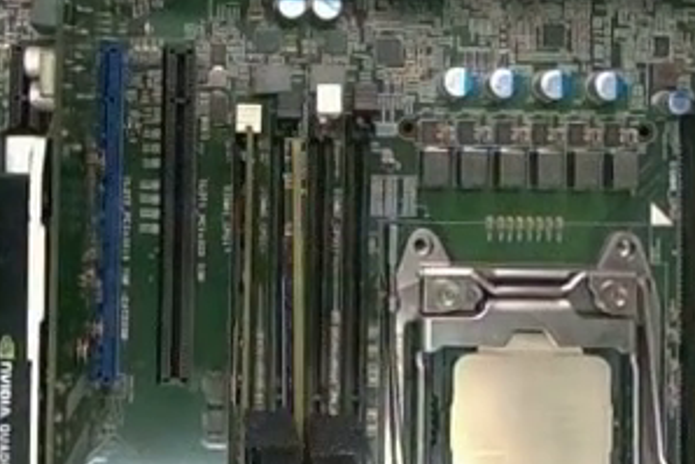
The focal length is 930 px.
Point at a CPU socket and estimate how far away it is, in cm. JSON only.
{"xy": [525, 402], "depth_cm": 24.6}
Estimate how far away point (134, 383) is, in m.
0.252
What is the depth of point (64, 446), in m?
0.192
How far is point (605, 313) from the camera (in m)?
0.250
